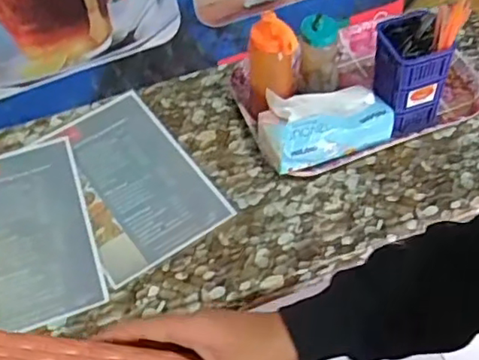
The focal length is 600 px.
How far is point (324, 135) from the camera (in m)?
0.929
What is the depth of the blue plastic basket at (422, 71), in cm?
96.4
